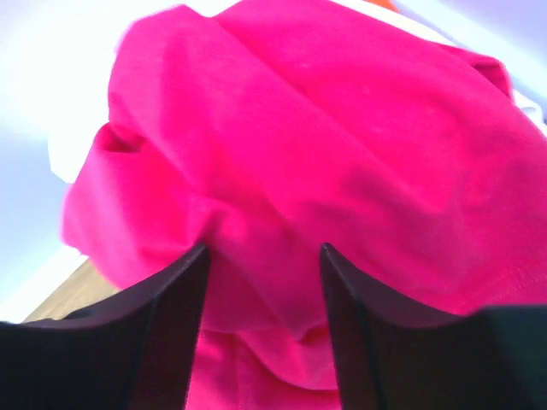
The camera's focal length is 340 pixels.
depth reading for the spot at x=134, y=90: 14.9 centimetres.
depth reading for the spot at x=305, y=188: 14.3 centimetres.
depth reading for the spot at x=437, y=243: 15.9 centimetres.
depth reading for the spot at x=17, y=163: 27.8 centimetres.
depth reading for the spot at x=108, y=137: 16.9 centimetres.
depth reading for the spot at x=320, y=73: 14.5 centimetres.
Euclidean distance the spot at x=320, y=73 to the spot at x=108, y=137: 10.9 centimetres.
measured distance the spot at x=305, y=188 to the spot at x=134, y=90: 8.8 centimetres.
